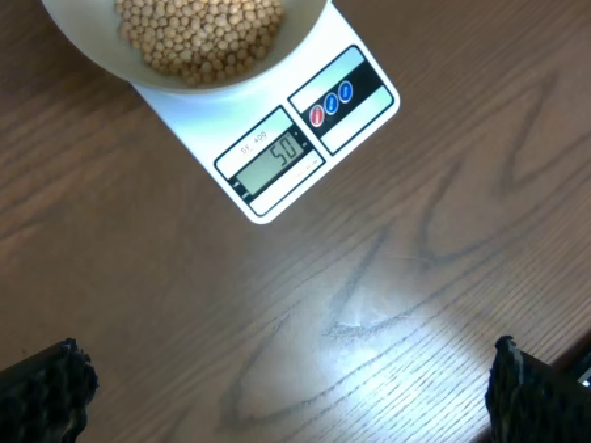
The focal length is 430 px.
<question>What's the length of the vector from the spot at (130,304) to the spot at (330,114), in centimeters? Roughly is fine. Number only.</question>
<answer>21</answer>
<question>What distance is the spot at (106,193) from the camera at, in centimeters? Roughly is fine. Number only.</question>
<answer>32</answer>
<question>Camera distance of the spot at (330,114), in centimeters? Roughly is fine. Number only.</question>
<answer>32</answer>
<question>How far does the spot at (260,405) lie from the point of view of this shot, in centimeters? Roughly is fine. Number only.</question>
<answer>34</answer>
